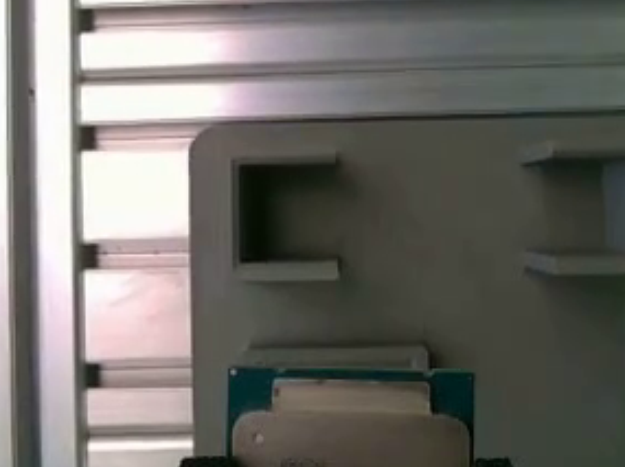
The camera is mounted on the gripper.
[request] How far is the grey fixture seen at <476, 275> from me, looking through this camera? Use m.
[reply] 0.287 metres.
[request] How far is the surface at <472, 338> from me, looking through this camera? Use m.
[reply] 0.288 metres.
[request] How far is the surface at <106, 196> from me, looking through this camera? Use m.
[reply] 0.293 metres.
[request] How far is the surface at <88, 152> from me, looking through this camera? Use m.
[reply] 0.292 metres.
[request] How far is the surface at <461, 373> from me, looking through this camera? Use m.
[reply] 0.167 metres.
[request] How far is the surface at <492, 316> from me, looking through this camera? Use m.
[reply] 0.288 metres.
